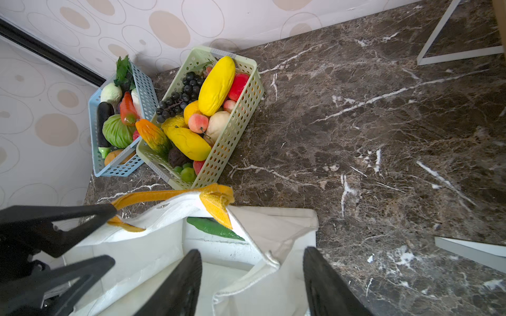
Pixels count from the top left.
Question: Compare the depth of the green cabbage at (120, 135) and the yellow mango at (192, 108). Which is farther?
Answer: The farther one is the green cabbage.

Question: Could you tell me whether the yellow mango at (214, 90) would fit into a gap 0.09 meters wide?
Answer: Yes

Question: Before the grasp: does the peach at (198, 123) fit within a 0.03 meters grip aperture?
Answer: No

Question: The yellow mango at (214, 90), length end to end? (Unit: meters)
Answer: 0.12 meters.

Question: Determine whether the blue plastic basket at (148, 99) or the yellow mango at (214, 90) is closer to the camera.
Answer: That would be the yellow mango.

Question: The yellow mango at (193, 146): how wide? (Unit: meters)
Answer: Maybe 0.05 meters.

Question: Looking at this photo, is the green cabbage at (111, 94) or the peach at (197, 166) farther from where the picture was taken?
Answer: Looks like the green cabbage.

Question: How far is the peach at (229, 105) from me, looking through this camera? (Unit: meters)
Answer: Close to 0.42 meters.

